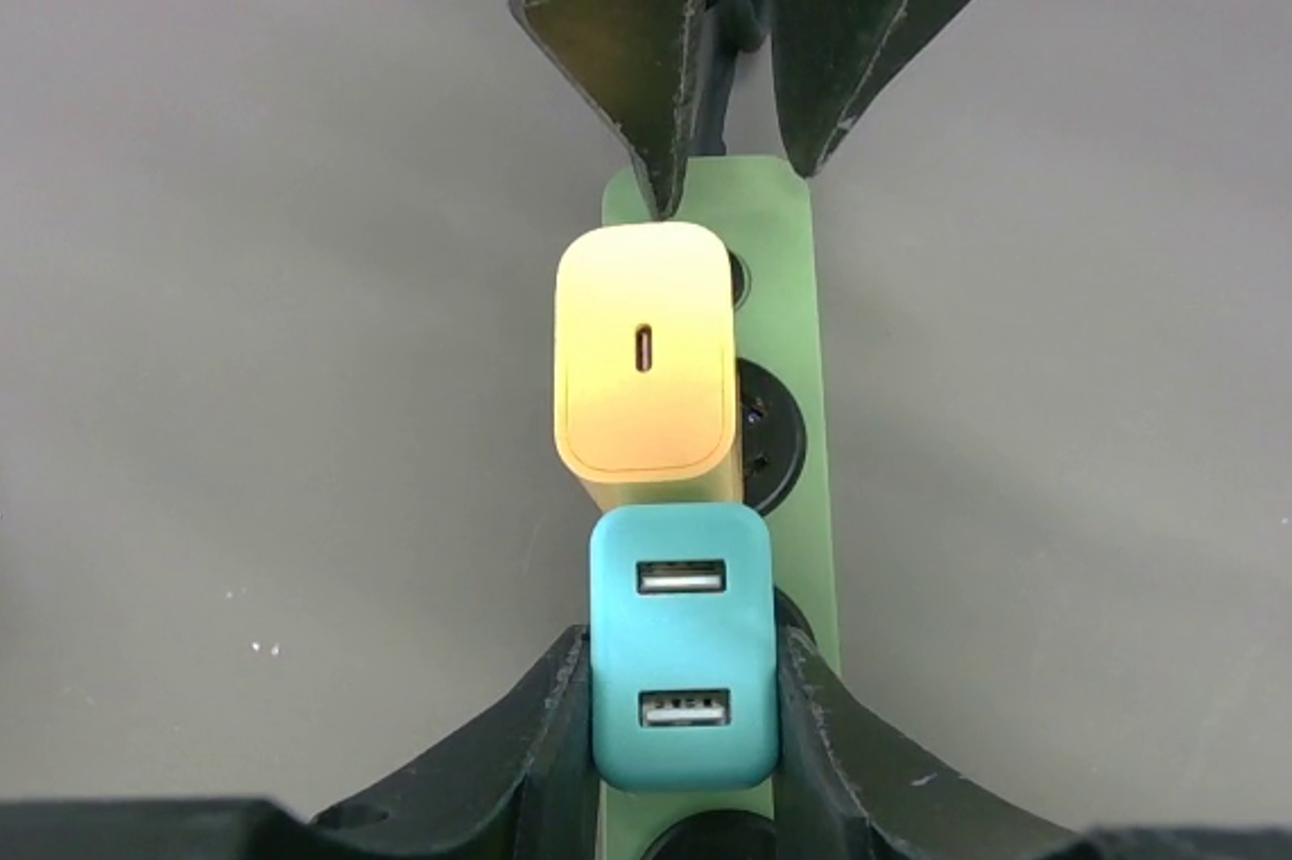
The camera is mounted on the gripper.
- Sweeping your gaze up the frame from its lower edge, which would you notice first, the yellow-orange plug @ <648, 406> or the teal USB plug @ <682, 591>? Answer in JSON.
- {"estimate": "the teal USB plug"}
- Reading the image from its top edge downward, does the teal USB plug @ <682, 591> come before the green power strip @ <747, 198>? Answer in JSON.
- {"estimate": "no"}
